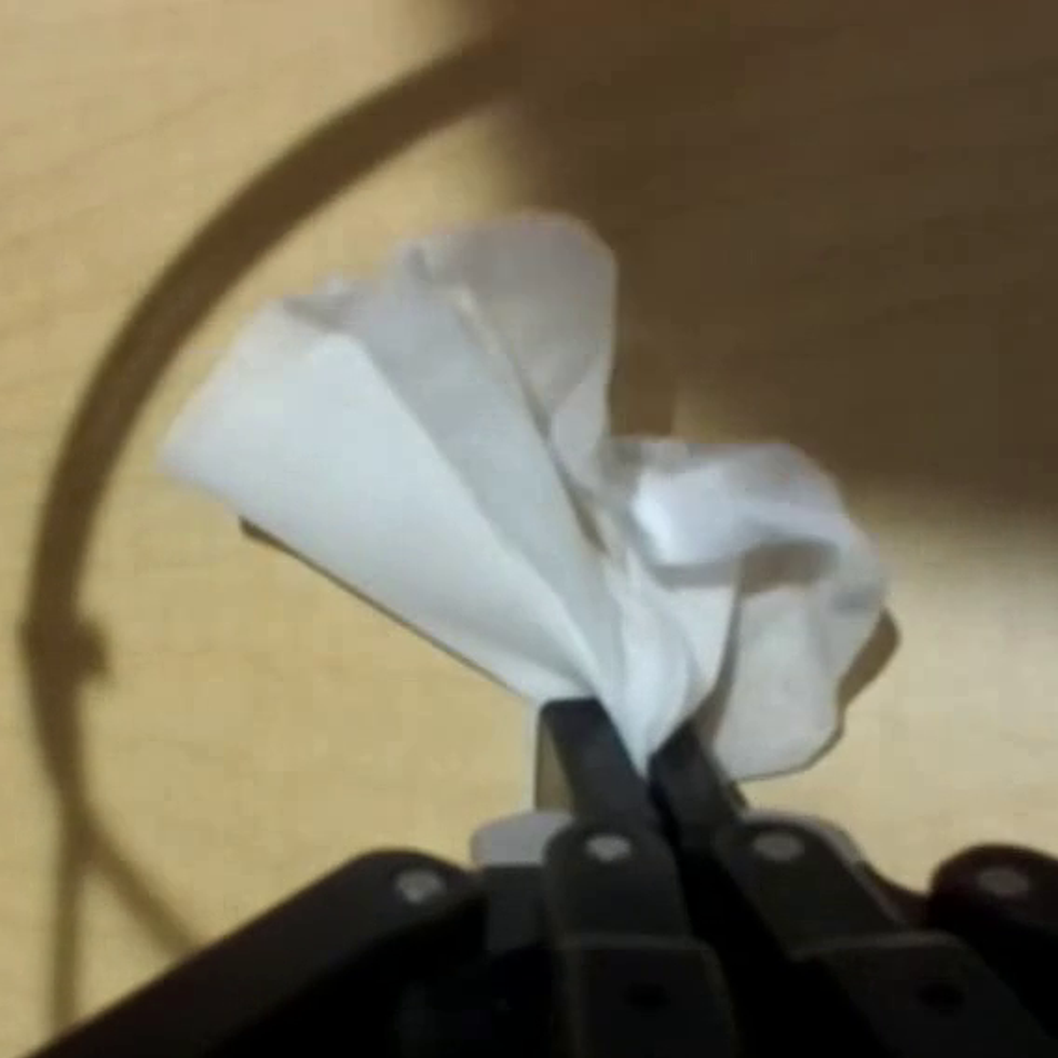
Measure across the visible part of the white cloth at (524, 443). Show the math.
Physical size ≈ 7.9 cm
Edges: (297, 298), (854, 656)
Size in pixels = √((854 − 297)² + (656 − 298)²) = 662 px
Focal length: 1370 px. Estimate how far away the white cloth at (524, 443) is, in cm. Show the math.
Distance = focal length × physical size ÷ size in pixels = 1370 × 7.9 ÷ 662 = 16.3 cm
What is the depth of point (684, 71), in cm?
17.6
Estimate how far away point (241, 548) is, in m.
0.205
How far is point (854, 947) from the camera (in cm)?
10.6
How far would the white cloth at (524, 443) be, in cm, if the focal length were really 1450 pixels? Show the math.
Distance = focal length × physical size ÷ size in pixels = 1450 × 7.9 ÷ 662 = 17.3 cm
